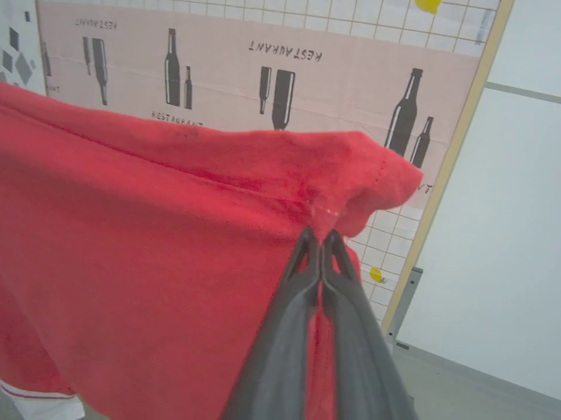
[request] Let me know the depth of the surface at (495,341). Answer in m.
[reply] ~0.795m
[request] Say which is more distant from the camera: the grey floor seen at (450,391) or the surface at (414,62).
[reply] the grey floor seen at (450,391)
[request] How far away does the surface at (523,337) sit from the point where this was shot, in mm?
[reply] ~758mm
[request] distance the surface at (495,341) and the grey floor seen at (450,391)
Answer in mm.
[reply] ~208mm
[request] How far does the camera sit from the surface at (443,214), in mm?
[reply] ~726mm
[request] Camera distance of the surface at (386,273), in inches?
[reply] ~27.0in
